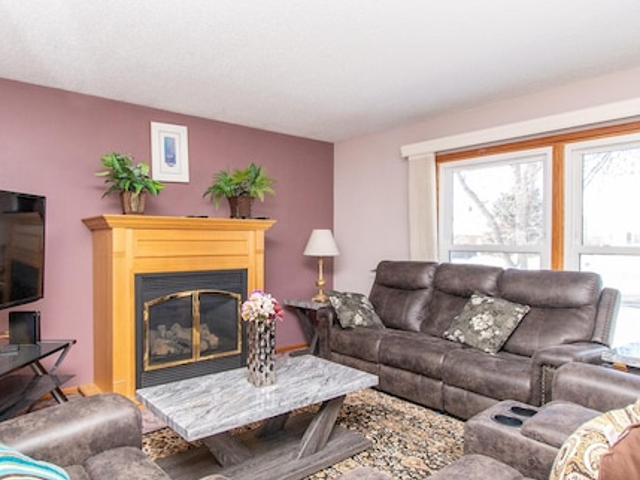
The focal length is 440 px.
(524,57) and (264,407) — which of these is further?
(524,57)

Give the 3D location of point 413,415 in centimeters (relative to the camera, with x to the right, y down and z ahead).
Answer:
(63, 120, 302)

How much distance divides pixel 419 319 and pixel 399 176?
5.12 ft

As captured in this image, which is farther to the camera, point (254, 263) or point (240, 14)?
point (254, 263)

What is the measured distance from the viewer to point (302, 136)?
4.87m

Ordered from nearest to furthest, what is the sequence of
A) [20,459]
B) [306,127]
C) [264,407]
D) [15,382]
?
[20,459]
[264,407]
[15,382]
[306,127]

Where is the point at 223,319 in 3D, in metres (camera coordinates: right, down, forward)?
(-0.86, 0.71, 3.75)

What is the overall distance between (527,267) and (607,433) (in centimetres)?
316

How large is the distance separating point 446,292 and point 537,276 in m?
0.70

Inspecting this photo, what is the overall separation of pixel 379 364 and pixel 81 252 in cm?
251

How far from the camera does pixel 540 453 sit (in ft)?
5.17

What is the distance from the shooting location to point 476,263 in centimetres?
427

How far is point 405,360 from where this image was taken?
324cm

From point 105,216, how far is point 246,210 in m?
1.28

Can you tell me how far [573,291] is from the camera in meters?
3.21

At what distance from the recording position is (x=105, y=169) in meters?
3.37

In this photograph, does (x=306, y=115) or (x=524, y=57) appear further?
(x=306, y=115)

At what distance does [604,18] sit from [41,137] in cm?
363

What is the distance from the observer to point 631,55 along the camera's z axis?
310 centimetres

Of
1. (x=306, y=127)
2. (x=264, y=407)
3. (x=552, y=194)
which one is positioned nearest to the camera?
(x=264, y=407)

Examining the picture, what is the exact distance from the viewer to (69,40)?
2.41m

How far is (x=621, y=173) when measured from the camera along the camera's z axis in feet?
11.4

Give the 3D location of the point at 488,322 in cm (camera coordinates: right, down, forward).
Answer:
(120, 61, 329)
